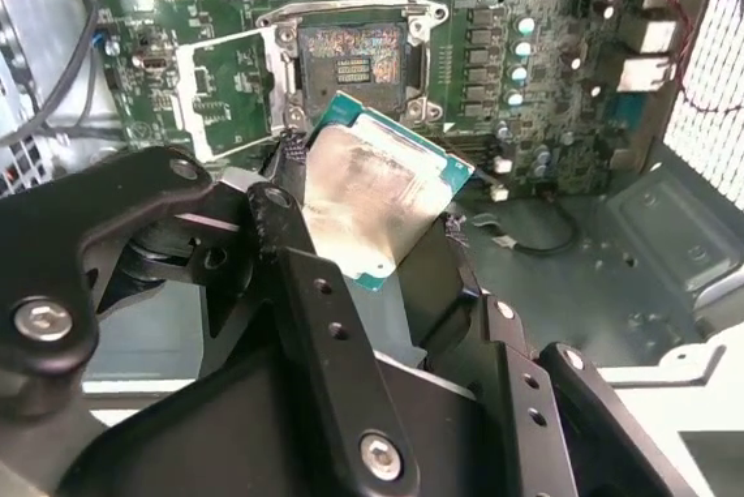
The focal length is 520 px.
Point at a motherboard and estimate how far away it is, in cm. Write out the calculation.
Pixel: (515, 41)
Edges: (104, 61), (672, 61)
Span in the image = 672 - 104 = 568 px
Actual span ≈ 30.3 cm
Depth = focal length × actual span / span in the image = 520 × 30.3 / 568 = 27.7 cm
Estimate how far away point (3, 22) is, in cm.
29.5
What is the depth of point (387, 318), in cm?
26.2
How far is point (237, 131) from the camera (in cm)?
31.6
